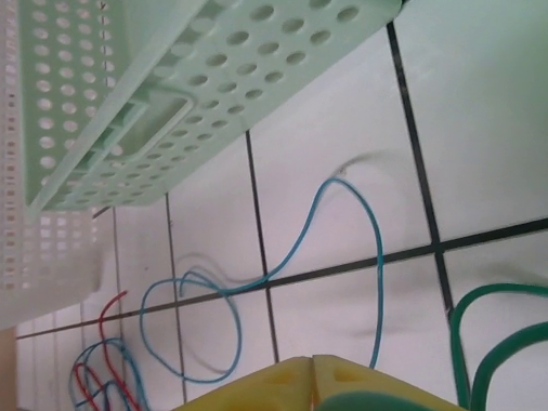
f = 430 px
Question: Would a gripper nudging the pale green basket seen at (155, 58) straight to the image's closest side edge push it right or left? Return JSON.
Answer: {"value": "left"}

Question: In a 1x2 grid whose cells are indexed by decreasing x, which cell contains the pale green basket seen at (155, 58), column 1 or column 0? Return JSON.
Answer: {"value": "column 1"}

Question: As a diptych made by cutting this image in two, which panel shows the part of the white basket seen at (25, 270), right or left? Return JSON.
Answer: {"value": "left"}

